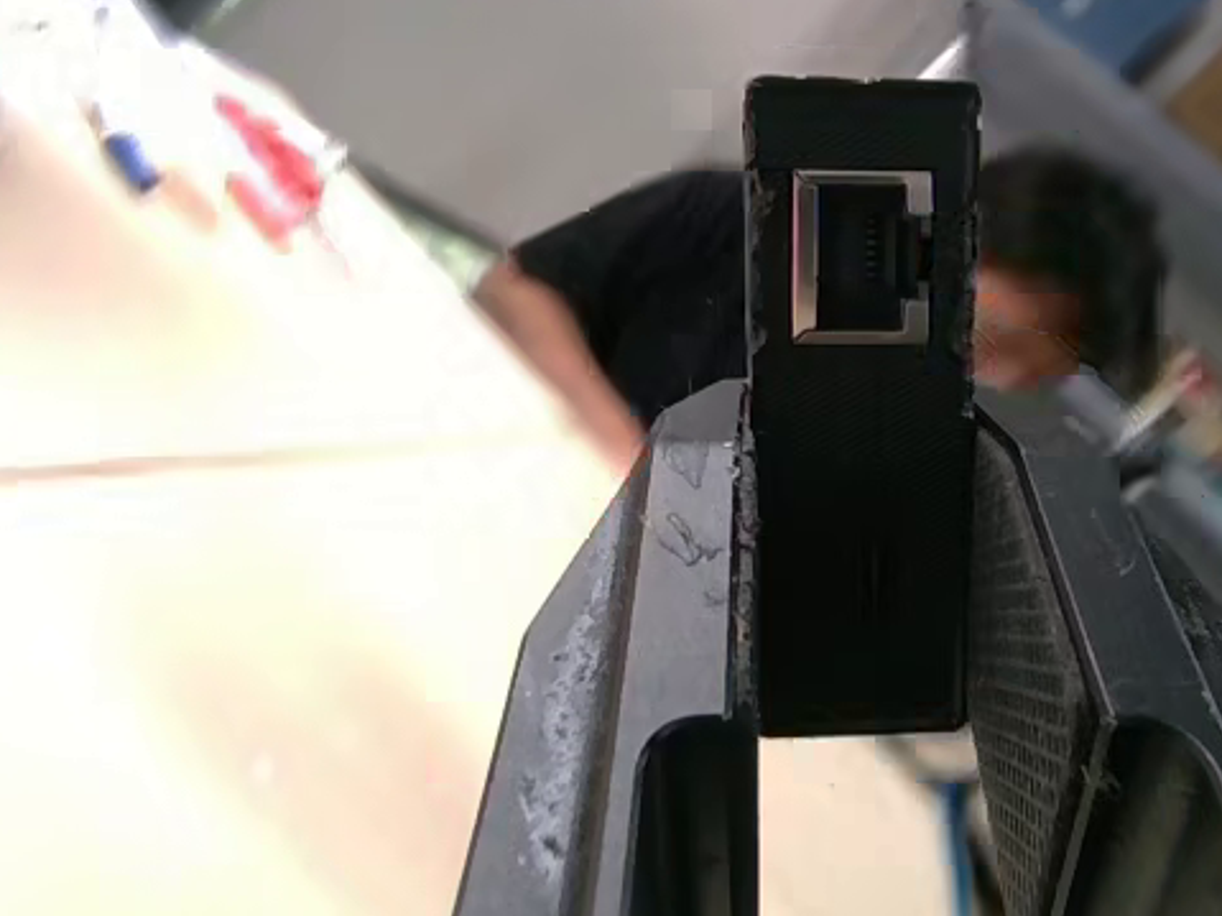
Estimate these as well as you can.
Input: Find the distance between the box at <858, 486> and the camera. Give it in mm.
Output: ~88 millimetres
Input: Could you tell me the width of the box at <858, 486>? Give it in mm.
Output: ~19 millimetres
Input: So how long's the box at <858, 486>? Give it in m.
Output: ~0.058 metres
